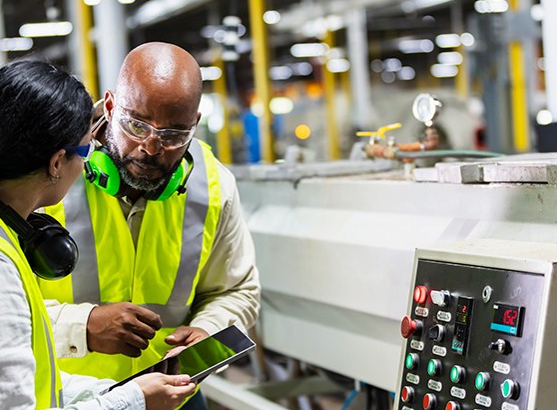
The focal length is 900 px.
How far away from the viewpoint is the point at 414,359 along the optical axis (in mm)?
1493

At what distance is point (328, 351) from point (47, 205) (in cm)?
107

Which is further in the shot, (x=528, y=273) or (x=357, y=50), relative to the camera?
(x=357, y=50)

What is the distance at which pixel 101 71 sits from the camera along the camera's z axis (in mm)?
5740

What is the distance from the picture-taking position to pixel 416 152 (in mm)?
2236

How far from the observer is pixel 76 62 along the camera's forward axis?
6.97 metres

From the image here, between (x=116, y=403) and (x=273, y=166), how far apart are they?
59.2 inches

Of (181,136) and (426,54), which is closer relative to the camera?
(181,136)

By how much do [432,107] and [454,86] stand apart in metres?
20.7

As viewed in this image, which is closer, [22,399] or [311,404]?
[22,399]

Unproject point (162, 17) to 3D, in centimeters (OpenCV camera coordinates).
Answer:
(-129, -207, 998)

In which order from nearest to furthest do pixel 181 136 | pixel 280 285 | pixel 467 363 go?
pixel 467 363 → pixel 181 136 → pixel 280 285

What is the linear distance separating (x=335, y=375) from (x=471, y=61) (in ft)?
14.5

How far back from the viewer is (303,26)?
12911 mm

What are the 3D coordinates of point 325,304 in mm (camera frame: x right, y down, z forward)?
(117, 246, 2226)

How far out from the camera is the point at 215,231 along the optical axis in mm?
1871

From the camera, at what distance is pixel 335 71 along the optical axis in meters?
18.1

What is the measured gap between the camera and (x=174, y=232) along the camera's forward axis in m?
1.82

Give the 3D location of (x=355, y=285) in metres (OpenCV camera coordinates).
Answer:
(0.18, 0.18, 2.05)

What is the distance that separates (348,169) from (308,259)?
0.39 meters

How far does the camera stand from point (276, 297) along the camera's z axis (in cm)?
249

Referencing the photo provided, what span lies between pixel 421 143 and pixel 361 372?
0.61 m

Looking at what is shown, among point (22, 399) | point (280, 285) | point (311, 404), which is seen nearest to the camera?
point (22, 399)
